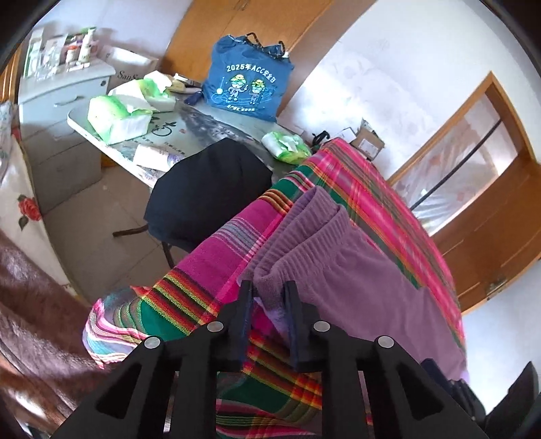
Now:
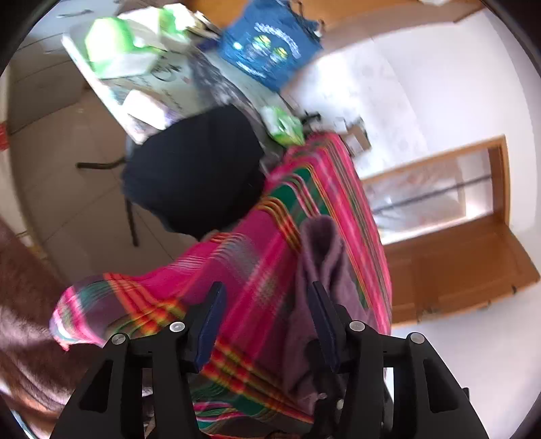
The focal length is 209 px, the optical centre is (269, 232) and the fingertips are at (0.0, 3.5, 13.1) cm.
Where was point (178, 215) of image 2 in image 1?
[200, 238]
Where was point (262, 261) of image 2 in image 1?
[265, 240]
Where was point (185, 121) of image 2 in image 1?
[186, 158]
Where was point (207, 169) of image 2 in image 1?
[216, 193]
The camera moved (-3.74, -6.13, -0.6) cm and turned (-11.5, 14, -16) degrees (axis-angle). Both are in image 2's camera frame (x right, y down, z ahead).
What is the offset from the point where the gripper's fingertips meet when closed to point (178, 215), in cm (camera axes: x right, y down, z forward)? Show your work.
In image 1: (200, 238)
Lens distortion: small
With the camera's turn undone = (200, 238) rotated by (11.5, -14, 16) degrees = (142, 164)
Parallax in y = 164 - 215 = -51 px
Pixels from centre = 164 - 232 = -68 px
Depth = (focal length * move down - pixels from centre * move ahead) / parallax = (209 * (-6.13) - (-68) * (-0.6)) / (-51) = (-1281.17 - 40.8) / (-51) = -1321.97 / (-51) = 25.9 cm
Right of the camera: about -12.3 cm
Down from the camera: about -2.1 cm
From the fingertips = (right, down, depth) - fingertips = (-12.3, -2.1, 25.9) - (0.0, 3.5, 13.1) = (-12.3, -5.6, 12.8) cm
Would the fingertips close on that exact spot? no
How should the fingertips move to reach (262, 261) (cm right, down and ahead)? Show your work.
In image 1: (265, 240)
Lens distortion: small
With the camera's turn undone = (265, 240) rotated by (11.5, -14, 16) degrees = (217, 189)
Parallax in y = 189 - 261 = -72 px
Pixels from centre = 189 - 232 = -43 px
Depth = (focal length * move down - pixels from centre * move ahead) / parallax = (209 * (-6.13) - (-43) * (-0.6)) / (-72) = (-1281.17 - 25.8) / (-72) = -1306.97 / (-72) = 18.2 cm
Right of the camera = (x - centre x) * depth / focal length = (262 - 269) * 18.2 / 209 = -0.6 cm
Down from the camera = (y - centre y) * depth / focal length = (261 - 232) * 18.2 / 209 = 2.5 cm
From the fingertips = (right, down, depth) - fingertips = (-0.6, 2.5, 18.2) - (0.0, 3.5, 13.1) = (-0.6, -1.0, 5.1) cm
Would the fingertips close on that exact spot? no
